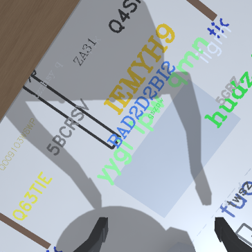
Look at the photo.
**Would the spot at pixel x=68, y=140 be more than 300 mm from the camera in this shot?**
No

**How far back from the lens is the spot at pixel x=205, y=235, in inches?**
7.0 in.

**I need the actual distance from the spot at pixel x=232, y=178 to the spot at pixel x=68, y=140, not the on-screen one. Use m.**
They're about 0.139 m apart.

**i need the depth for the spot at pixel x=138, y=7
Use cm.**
I'd say 16.0 cm.

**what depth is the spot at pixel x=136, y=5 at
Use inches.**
Roughly 6.3 in.

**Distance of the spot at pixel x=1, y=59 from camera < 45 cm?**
No

